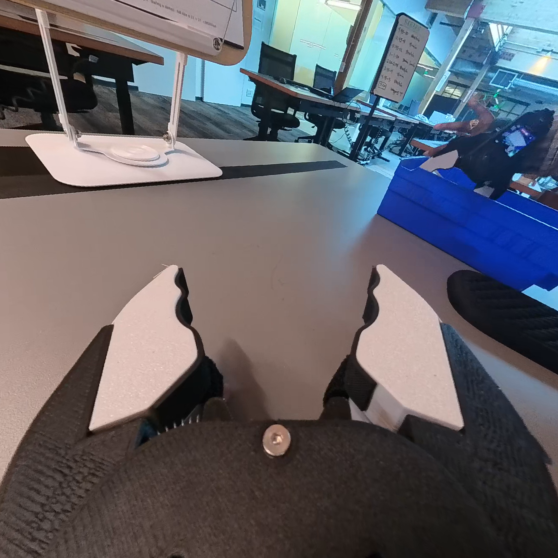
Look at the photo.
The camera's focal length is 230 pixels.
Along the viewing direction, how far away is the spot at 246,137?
The range from the camera to the spot at 246,137 is 336.9 centimeters.
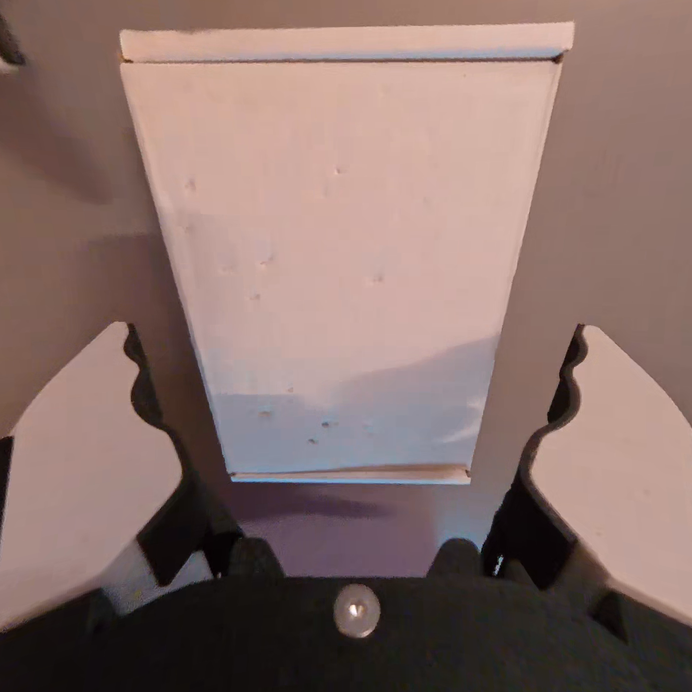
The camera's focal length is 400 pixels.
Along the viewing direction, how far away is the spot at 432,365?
The range from the camera to the spot at 432,365 is 14.1 centimeters.
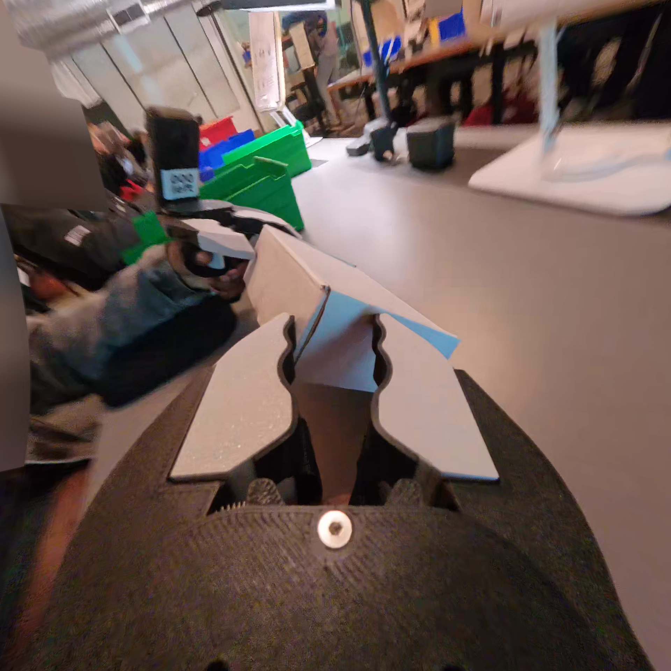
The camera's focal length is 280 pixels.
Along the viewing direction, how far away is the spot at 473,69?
The range from the camera to the spot at 473,69 is 159.7 centimeters.
